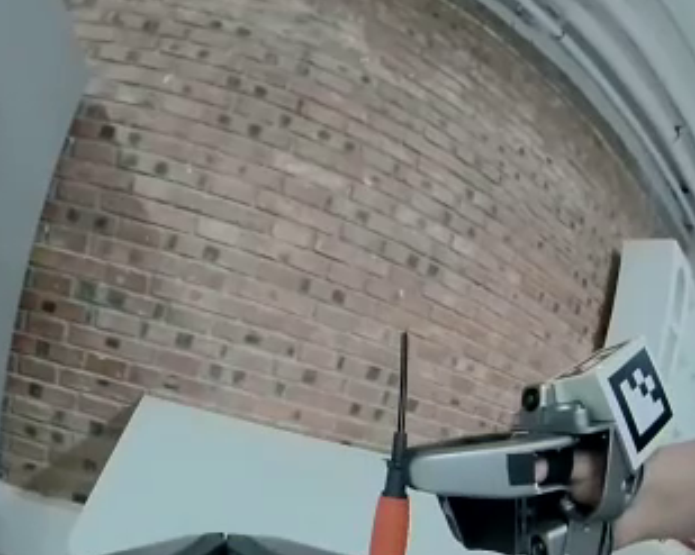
Which is at a greater distance from the camera, the screwdriver near column 385, row 526 or the spot at column 5, row 135?

the spot at column 5, row 135

Quick one: depth of the spot at column 423, row 183? A rough figure will do. Write numbers in words.

forty-six inches

Okay, the spot at column 507, row 295 versus the spot at column 325, row 293: which one's closer to the camera?

the spot at column 325, row 293

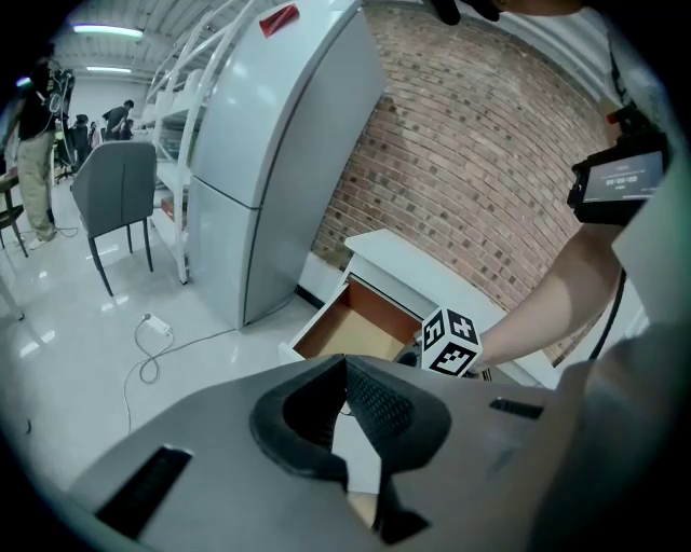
Which is at a greater distance from the camera, the spot at column 301, row 168 or the spot at column 460, row 246?

the spot at column 460, row 246

Quick one: depth of the brick wall near column 463, row 150? A rough figure will do. Write numbers in words.

twenty-four inches

Okay, the spot at column 317, row 135 versus the spot at column 214, row 254: which one's closer to the camera?

the spot at column 317, row 135

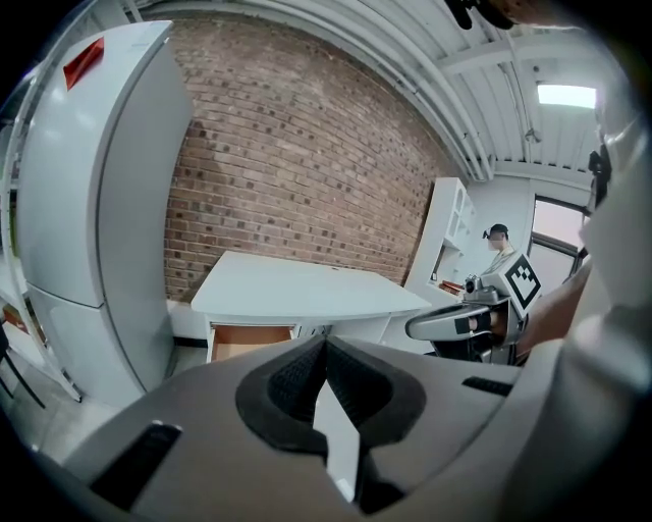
Which is at a greater distance from the camera, the drawer near column 249, row 335 or the spot at column 416, row 194?

the spot at column 416, row 194

Quick one: depth of the spot at column 273, row 173? A rough figure will do. Write numbers in words.

thirty-three inches

Okay, the spot at column 356, row 122 versus the spot at column 384, row 308: which one's closer to the camera?

the spot at column 384, row 308

